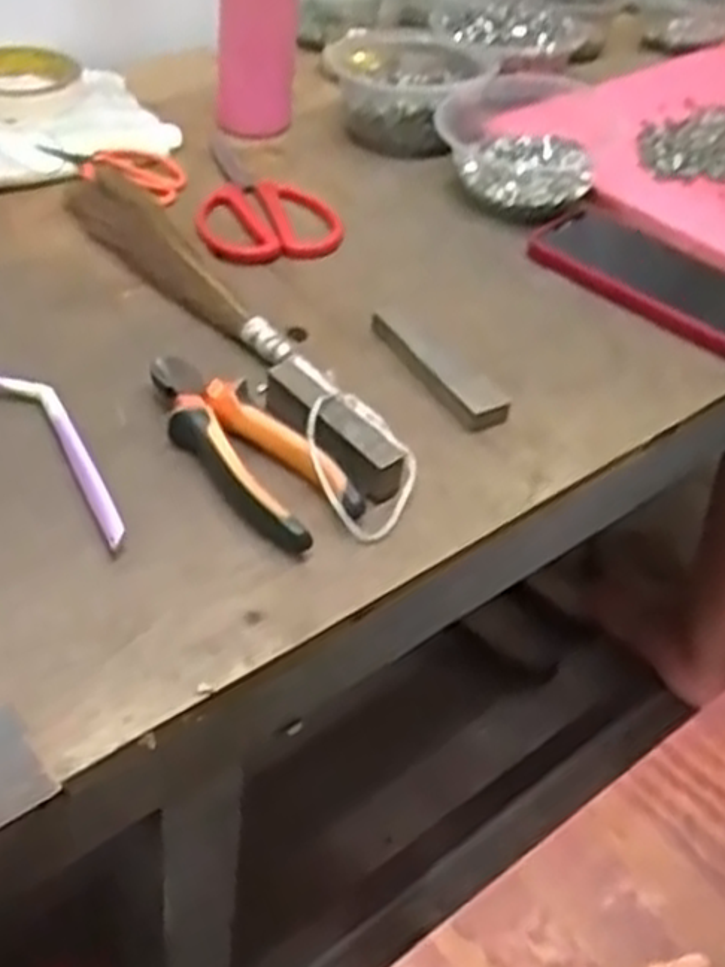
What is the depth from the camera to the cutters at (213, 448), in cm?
58.0
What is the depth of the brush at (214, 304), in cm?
66.9
